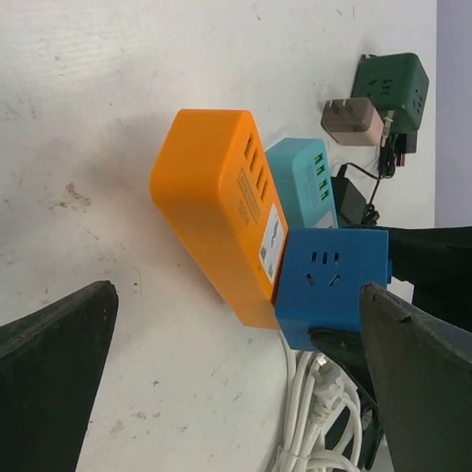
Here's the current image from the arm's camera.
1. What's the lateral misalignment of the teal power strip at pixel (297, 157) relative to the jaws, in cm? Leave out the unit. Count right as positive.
3.7
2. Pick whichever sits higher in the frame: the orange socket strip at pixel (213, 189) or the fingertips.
The orange socket strip at pixel (213, 189).
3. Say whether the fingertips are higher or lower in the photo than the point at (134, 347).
Higher.
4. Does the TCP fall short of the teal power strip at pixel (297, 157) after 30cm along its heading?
No.
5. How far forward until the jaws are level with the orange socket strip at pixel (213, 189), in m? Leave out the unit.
0.033
